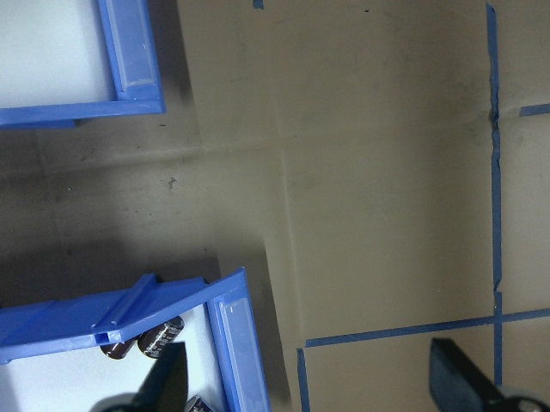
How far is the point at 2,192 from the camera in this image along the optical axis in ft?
1.40

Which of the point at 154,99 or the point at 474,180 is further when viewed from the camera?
the point at 474,180

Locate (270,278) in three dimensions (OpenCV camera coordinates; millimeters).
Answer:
(-9, 83, 451)

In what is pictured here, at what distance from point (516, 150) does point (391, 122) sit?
142 mm

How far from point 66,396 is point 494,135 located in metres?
0.55

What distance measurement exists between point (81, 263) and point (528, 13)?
1.787 ft

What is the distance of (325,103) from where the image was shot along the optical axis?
416 millimetres

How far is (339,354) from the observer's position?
1.544 feet

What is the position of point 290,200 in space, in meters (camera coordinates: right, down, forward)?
(0.014, -0.005, 0.435)

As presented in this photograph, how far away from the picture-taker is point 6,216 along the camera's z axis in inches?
16.93

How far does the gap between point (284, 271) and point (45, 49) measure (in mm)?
333

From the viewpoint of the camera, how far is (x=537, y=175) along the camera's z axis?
43.7 cm

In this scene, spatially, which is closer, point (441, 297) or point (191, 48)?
point (191, 48)

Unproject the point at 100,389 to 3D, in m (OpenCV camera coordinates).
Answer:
(-0.196, 0.204, 0.438)

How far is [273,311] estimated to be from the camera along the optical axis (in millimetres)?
458

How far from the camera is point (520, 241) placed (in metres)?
0.45

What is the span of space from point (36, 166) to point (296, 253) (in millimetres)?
295

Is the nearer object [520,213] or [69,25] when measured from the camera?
[69,25]

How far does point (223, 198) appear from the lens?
43.3cm

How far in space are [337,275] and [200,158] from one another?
201 millimetres

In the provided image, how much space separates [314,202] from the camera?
43.6cm
